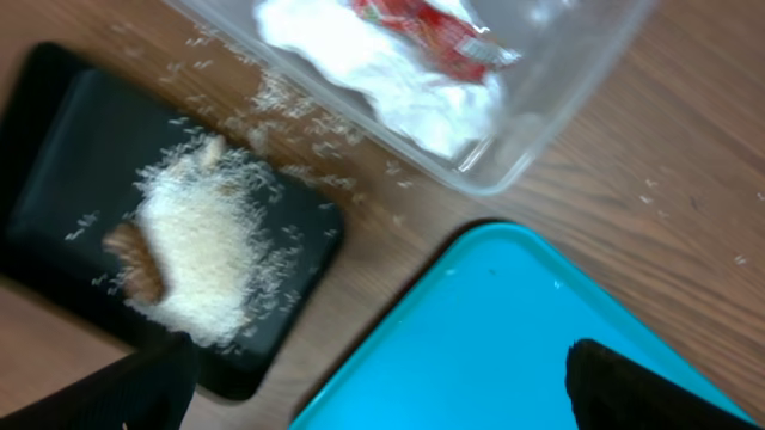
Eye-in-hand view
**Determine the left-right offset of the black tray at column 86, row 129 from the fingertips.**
24.8 centimetres left

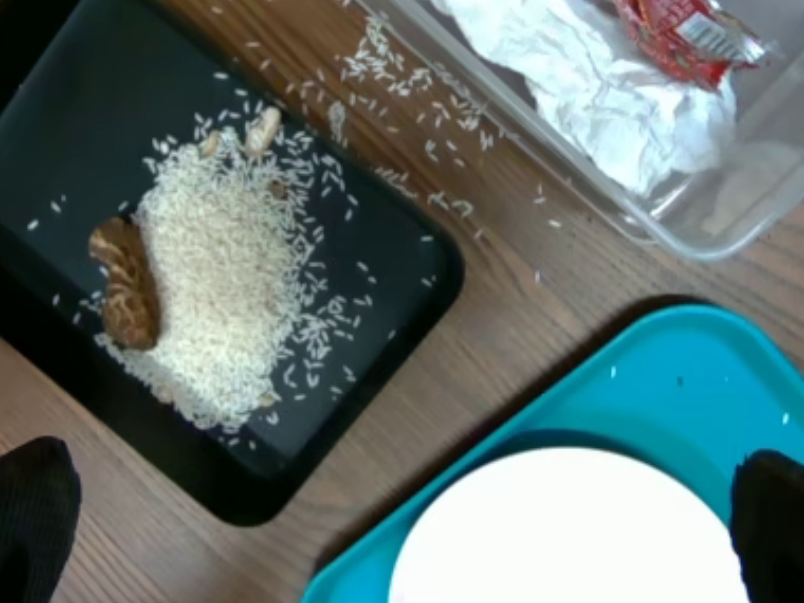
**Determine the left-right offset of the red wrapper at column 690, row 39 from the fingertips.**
12.3 centimetres right

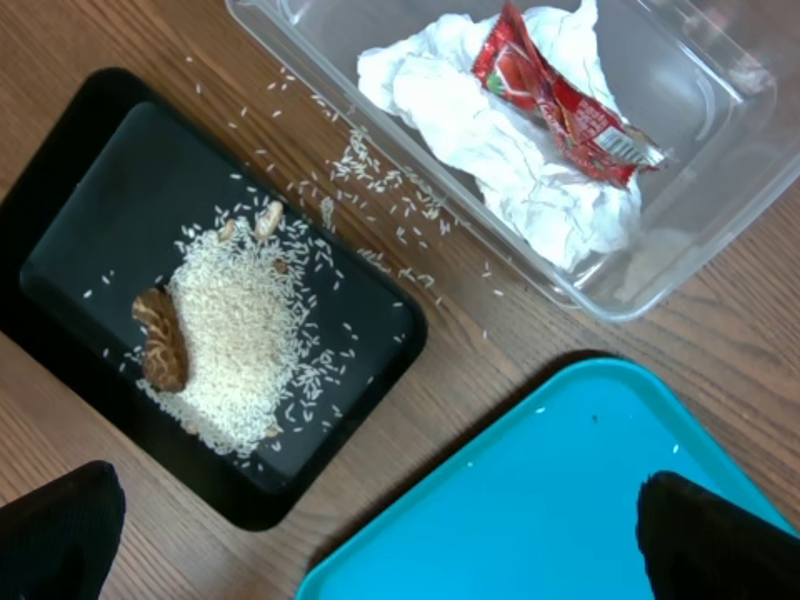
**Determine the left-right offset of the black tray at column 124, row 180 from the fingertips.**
18.2 centimetres left

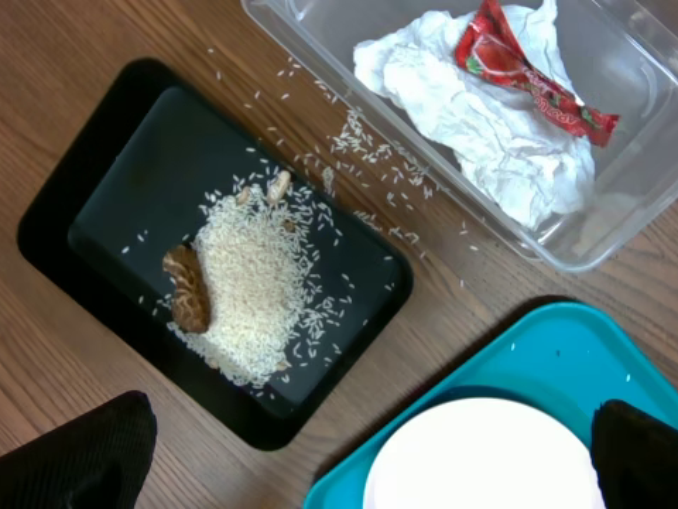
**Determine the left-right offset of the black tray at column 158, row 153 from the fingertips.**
18.0 centimetres left

